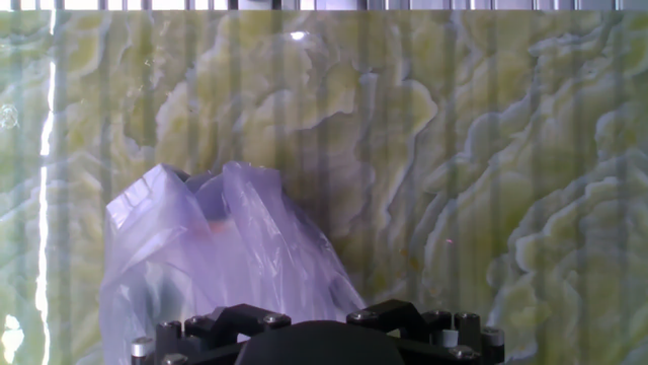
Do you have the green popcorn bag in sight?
no
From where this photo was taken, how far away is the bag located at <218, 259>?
About 32.0cm.
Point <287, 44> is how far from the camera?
It's 42.7cm away.
